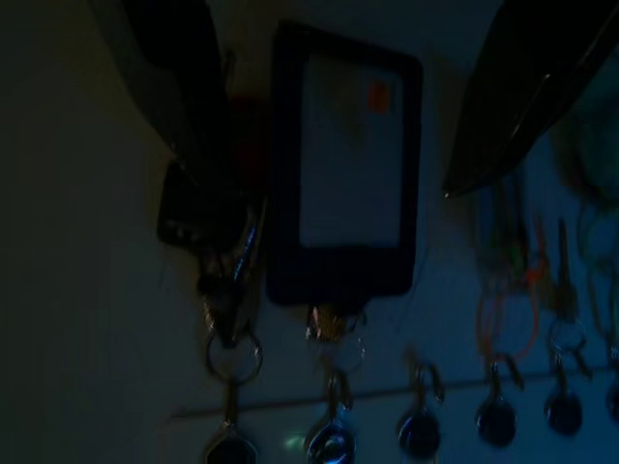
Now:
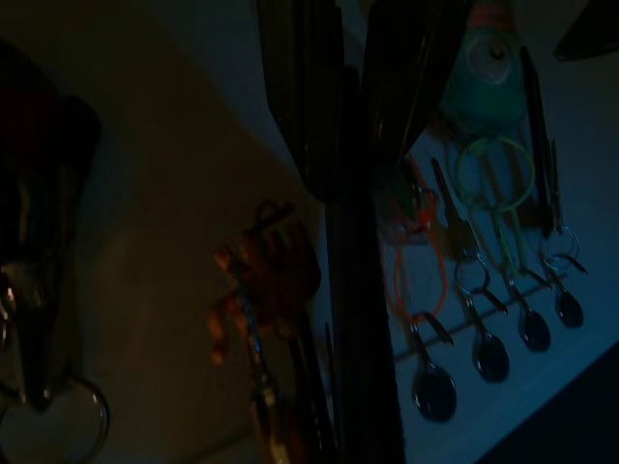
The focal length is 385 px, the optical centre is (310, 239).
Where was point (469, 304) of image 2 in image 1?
[557, 358]
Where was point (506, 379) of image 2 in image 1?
[573, 435]
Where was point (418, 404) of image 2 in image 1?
[478, 425]
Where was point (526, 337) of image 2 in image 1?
[612, 406]
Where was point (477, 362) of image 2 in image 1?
[547, 411]
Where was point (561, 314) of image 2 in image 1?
out of view
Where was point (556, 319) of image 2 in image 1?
out of view
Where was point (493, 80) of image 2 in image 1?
out of view
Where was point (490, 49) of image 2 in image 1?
out of view
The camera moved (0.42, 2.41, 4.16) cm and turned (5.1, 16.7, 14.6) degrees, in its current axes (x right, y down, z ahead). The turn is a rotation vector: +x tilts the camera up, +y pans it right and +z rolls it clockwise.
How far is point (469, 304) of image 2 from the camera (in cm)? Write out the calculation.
In image 1: (557, 358)
Lens distortion: small
With the camera's turn undone = (557, 358) rotated by (-5.1, -16.7, -14.6) degrees = (447, 331)
Parallax in y = 331 - 304 = 27 px
Pixels from centre = 331 - 239 = 92 px
Depth = (focal length · move down - pixels from centre · move ahead) / parallax = (385 · 2.41 - 92 · 4.16) / 27 = (927.85 - 382.72) / 27 = 545.13 / 27 = 20.2 cm
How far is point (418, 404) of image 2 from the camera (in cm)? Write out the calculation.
In image 1: (478, 425)
Lens distortion: small
With the camera's turn undone = (478, 425) rotated by (-5.1, -16.7, -14.6) degrees = (404, 416)
Parallax in x = 404 - 418 = -14 px
Pixels from centre = 404 - 310 = 94 px
Depth = (focal length · move right - pixels from centre · move ahead) / parallax = (385 · 0.42 - 94 · 4.16) / (-14) = (161.7 - 391.04) / (-14) = -229.34 / (-14) = 16.4 cm
